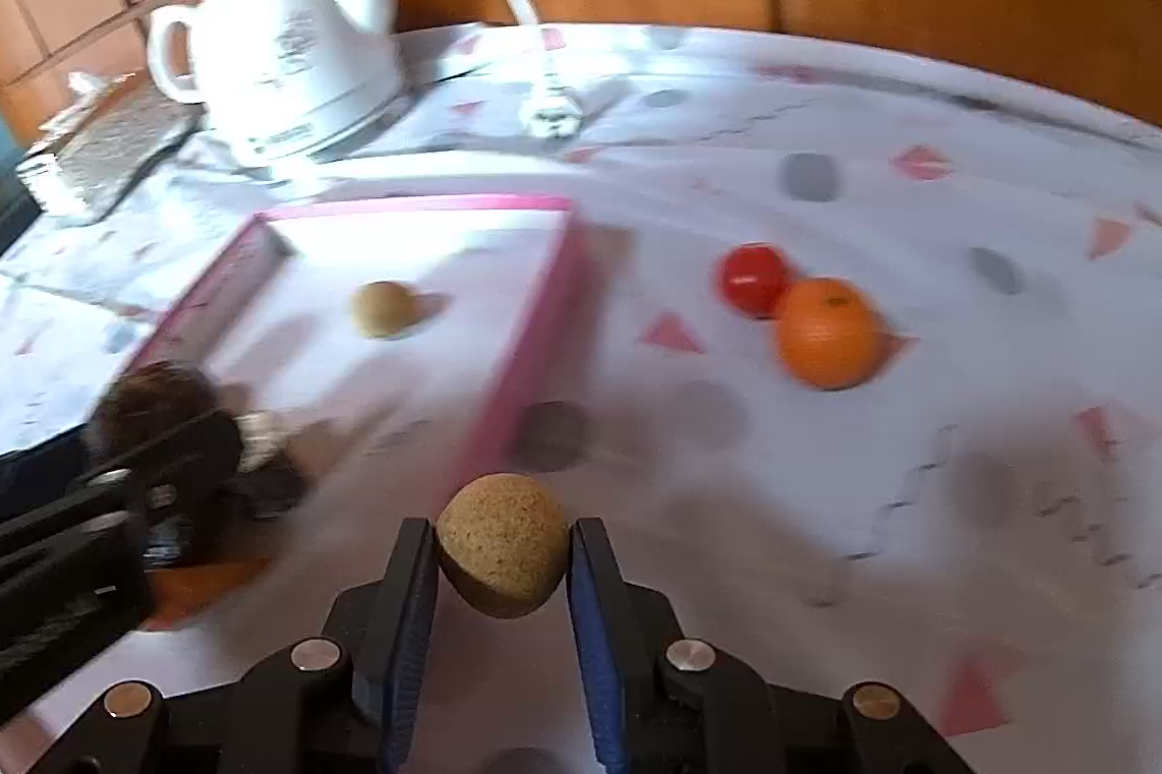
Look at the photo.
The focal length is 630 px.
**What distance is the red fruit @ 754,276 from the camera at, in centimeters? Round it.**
Roughly 22 cm.

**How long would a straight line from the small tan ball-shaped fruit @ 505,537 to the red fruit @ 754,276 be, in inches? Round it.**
Roughly 6 in.

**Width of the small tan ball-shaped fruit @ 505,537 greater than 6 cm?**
No.

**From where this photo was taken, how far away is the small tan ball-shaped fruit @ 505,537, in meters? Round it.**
Roughly 0.11 m.

